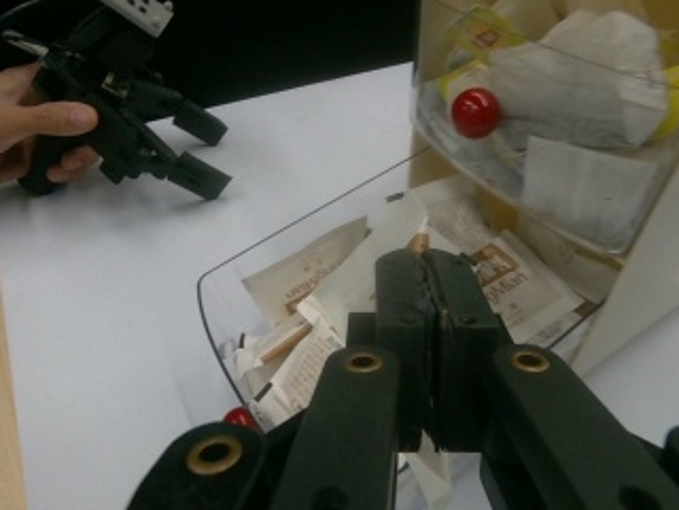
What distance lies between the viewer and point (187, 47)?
18.94 inches

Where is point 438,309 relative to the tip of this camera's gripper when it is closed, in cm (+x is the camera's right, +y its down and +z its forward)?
(0.1, 0.4, -2.6)

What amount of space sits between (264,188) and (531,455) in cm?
32.9

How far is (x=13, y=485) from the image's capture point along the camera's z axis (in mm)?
207

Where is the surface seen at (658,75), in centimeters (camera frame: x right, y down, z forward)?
(8.5, -4.8, 11.6)

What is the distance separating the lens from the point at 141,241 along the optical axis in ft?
1.045

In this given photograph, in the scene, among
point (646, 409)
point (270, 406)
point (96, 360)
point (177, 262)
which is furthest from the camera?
point (177, 262)

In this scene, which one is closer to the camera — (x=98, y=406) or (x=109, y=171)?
(x=98, y=406)

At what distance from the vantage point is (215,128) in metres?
0.401

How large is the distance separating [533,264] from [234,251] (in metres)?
0.189

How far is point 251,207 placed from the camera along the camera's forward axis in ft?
1.136

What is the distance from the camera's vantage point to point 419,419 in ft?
0.263

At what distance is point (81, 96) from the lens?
11.70 inches

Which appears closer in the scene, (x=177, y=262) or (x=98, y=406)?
(x=98, y=406)

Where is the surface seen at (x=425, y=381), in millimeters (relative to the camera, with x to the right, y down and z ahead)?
(16, 23, 82)

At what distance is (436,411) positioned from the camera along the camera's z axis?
8.1 cm

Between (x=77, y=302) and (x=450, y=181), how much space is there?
0.224 m

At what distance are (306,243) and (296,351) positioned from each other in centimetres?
5.4

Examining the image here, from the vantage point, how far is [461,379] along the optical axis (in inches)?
3.03

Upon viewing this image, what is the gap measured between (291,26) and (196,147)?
20.0 centimetres

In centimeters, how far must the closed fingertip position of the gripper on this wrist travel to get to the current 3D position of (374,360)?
4.2

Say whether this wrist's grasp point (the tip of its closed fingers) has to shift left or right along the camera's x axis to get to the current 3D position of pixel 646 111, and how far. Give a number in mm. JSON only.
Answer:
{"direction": "right", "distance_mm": 67}

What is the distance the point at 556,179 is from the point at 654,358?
6.16 inches

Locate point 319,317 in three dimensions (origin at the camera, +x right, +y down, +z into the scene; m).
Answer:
(-0.008, 0.026, 0.195)

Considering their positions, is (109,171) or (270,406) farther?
(109,171)

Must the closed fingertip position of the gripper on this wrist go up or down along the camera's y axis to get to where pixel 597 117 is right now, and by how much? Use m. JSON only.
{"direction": "up", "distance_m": 0.047}

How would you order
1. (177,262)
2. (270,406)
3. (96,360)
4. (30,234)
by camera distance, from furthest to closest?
(30,234)
(177,262)
(96,360)
(270,406)
